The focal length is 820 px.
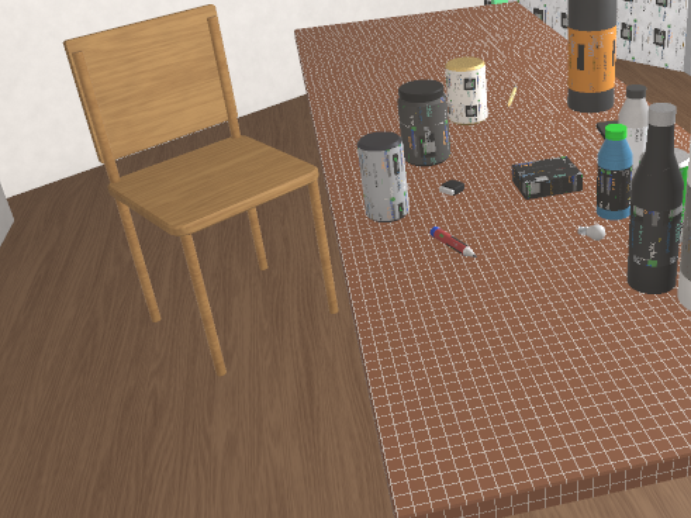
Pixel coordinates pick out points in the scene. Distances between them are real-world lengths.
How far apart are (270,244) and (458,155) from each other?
1.531 meters

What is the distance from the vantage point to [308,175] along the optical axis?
219.1cm

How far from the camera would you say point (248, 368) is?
7.423ft

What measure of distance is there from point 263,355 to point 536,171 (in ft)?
4.113

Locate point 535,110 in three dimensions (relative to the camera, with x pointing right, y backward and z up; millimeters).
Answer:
(363, -1527, 285)

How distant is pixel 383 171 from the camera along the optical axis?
1.165m

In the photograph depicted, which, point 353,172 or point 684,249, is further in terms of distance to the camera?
point 353,172

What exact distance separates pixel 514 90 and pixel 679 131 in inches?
14.41

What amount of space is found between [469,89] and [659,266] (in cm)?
62.8

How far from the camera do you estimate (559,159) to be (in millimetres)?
1257

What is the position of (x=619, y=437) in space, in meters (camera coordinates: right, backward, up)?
(0.266, -0.773, -0.173)

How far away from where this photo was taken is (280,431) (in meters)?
2.025

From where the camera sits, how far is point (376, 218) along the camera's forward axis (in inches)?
47.65

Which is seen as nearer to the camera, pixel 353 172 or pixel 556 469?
pixel 556 469

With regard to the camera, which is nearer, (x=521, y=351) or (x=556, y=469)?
(x=556, y=469)

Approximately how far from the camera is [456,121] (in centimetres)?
150.5

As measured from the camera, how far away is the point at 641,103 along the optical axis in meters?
1.183
